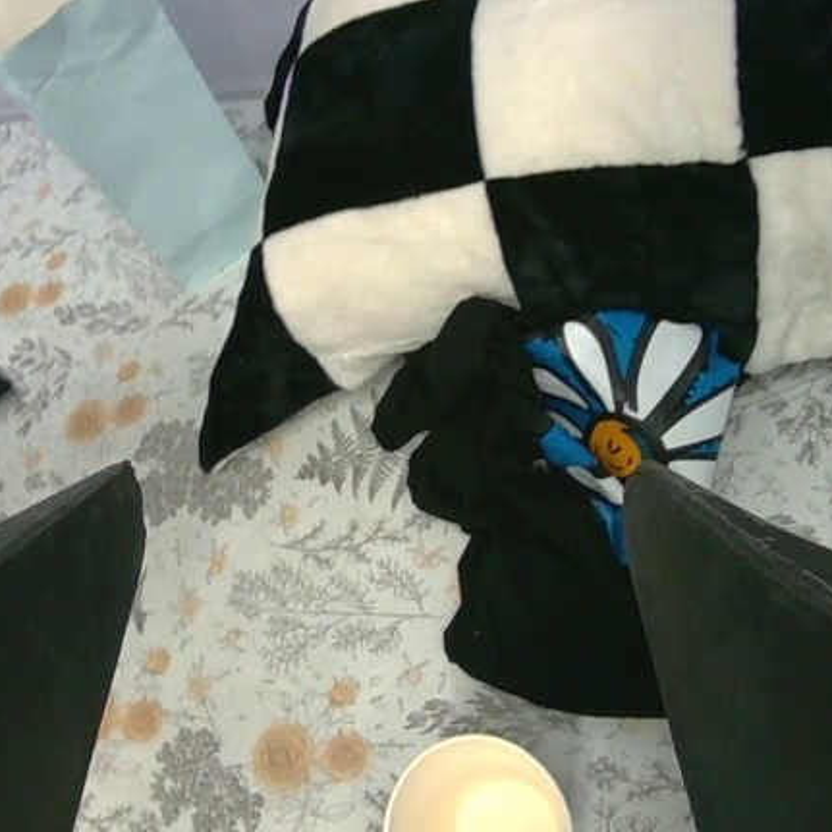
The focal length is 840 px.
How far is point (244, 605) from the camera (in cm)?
58.6
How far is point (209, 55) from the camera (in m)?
0.841
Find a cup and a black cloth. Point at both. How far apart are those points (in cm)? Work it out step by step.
Cup: pixel (471, 788), depth: about 40.5 cm
Black cloth: pixel (545, 634), depth: about 48.9 cm
Difference in the image plane: about 7.2 cm
Depth difference = 48.9 - 40.5 = 8.4 cm
Straight-line distance = sqrt(difference in the image plane^2 + depth difference^2) = sqrt(7.2^2 + 8.4^2) = 11.1 cm
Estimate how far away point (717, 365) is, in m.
0.496
